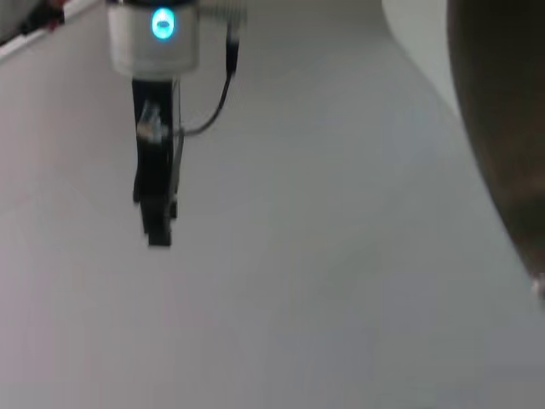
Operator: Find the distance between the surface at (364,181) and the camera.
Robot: ~422 mm.
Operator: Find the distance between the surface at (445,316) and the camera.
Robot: ~396 mm.
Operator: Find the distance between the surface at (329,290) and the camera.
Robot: ~407 mm.
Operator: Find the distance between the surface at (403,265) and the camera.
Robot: ~406 mm.
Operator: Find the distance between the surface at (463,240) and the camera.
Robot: ~406 mm.
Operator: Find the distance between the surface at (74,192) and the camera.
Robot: ~446 mm.
